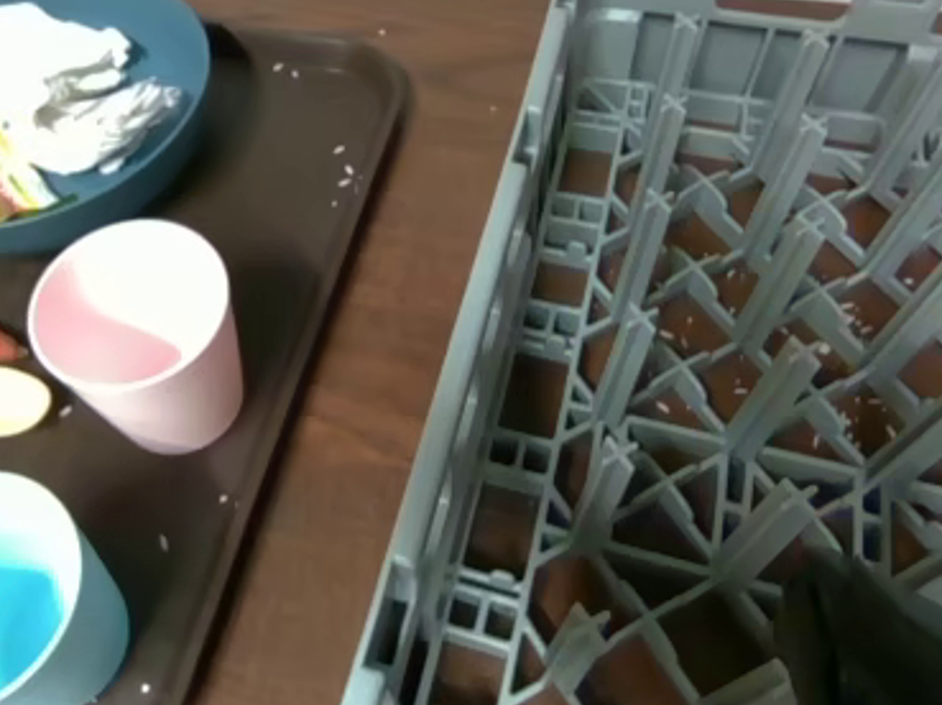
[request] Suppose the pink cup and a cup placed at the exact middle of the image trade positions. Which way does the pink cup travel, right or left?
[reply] right
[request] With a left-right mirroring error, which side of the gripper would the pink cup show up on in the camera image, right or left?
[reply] right
